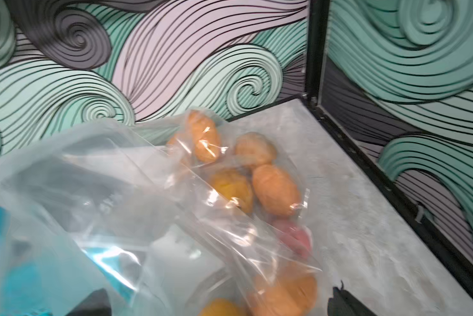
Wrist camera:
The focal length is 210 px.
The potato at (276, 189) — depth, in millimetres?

306 millimetres.

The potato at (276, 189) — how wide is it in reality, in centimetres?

5.9 centimetres.

